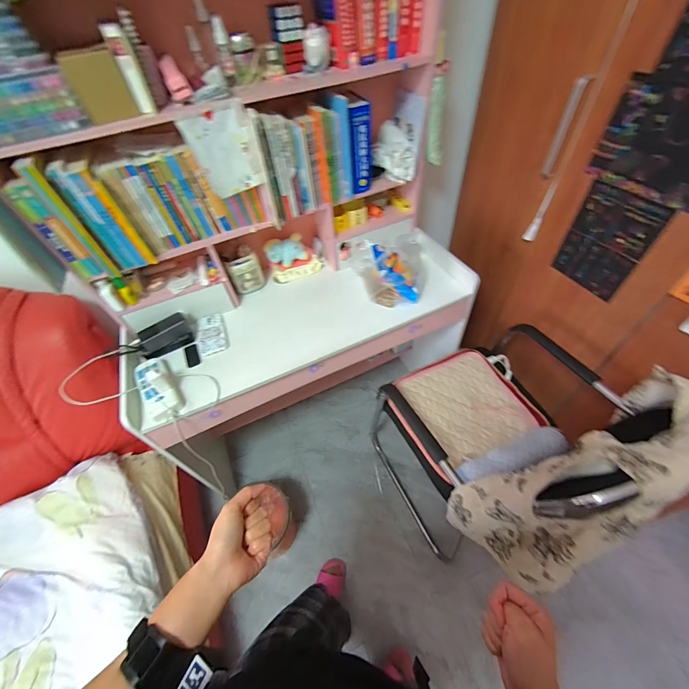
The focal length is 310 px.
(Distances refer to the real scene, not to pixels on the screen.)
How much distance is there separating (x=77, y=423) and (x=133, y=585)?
1.457 feet

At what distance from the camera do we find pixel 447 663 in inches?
37.11

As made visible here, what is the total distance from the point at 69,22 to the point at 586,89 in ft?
3.48

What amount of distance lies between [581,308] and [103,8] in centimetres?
131.7

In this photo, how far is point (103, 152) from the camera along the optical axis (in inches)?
25.98

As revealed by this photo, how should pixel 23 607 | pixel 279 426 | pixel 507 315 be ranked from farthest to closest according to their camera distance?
pixel 279 426, pixel 507 315, pixel 23 607

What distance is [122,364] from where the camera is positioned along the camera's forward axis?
0.82 meters

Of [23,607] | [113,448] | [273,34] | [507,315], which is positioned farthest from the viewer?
[507,315]

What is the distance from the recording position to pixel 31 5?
1.611ft

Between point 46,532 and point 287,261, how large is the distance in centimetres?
102.6

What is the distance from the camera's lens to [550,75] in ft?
2.70

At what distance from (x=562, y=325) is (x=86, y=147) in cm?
137.2

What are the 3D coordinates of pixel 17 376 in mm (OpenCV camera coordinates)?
(-831, 82, 794)

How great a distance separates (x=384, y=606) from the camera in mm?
1055

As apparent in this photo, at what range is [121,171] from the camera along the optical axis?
0.67 meters

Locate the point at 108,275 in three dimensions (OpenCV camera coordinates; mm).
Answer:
(-587, -171, 777)

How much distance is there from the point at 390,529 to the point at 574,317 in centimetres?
100.3

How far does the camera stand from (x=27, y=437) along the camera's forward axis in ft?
2.84

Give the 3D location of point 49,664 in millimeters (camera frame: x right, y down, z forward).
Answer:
(-674, 732, 713)

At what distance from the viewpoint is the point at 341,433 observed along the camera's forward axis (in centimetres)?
148.2

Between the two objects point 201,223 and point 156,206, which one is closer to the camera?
point 156,206

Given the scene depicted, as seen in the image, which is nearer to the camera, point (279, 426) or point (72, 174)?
point (72, 174)

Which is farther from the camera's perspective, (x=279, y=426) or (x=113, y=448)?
(x=279, y=426)
